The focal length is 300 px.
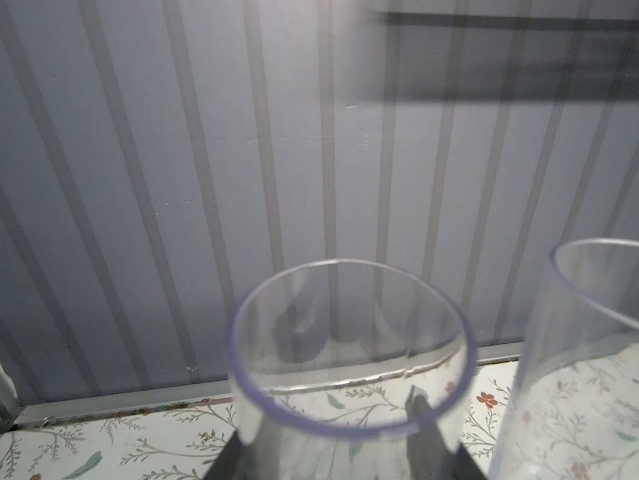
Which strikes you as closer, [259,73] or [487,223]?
[259,73]

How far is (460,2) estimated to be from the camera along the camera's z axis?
23.5 cm

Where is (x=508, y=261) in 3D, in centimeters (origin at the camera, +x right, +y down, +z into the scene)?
(22.9, 2.4, 34.0)

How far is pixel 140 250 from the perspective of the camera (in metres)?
0.304

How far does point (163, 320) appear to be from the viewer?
0.339 metres

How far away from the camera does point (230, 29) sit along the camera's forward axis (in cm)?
23.5

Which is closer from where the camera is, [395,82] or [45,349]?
[395,82]

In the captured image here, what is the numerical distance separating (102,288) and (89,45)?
20.4cm

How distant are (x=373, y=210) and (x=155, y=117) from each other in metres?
0.207

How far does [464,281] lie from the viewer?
34.8cm

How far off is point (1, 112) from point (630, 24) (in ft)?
1.745

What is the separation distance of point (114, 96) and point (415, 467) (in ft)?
0.992

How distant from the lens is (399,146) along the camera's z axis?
0.278m

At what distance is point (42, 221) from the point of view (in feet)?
0.938

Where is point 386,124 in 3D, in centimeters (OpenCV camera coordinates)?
(6.3, -9.9, 27.0)

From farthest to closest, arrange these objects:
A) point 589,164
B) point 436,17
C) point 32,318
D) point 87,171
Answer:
point 32,318
point 589,164
point 87,171
point 436,17

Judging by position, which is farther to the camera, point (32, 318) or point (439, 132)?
point (32, 318)

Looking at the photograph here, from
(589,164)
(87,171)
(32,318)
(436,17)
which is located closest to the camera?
(436,17)

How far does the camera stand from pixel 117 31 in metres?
0.232

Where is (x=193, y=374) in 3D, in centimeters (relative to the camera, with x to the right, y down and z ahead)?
(-15.1, 15.3, 37.2)

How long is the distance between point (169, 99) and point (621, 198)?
0.479 metres

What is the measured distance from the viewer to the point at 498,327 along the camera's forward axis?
0.382m

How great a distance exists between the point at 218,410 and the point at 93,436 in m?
0.118
